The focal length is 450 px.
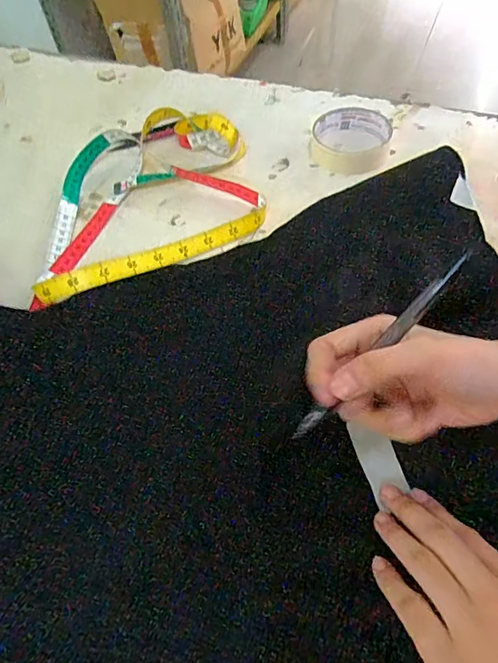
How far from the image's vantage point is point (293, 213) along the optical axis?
424 millimetres

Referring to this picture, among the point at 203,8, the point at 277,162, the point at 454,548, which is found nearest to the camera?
the point at 454,548

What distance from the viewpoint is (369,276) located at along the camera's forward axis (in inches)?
16.19

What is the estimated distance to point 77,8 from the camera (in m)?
1.433

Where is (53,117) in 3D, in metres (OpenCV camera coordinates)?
(-0.249, -0.271, 0.576)

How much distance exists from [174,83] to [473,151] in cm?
37.5

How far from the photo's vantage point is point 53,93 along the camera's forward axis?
0.606 metres

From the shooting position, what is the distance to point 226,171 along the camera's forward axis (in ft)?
1.578

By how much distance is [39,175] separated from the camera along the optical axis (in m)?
0.505

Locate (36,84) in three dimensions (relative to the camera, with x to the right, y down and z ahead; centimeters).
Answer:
(-28.9, -33.7, 61.7)

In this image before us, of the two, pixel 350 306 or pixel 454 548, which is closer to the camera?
pixel 454 548

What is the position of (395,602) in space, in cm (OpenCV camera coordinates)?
(7.3, 13.6, 22.7)

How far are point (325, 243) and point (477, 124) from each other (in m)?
0.237

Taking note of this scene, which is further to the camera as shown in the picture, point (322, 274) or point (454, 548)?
point (322, 274)

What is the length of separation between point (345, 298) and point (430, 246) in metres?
0.085

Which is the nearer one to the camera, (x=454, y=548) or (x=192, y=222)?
(x=454, y=548)

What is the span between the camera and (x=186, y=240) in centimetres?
41.6

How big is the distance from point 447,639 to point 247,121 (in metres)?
0.513

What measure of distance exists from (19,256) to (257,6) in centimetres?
196.9

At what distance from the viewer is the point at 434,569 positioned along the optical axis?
0.747ft

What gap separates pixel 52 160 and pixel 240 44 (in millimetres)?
1529

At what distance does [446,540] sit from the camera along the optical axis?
23.8cm

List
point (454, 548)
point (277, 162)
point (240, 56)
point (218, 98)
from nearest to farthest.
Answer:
point (454, 548) < point (277, 162) < point (218, 98) < point (240, 56)
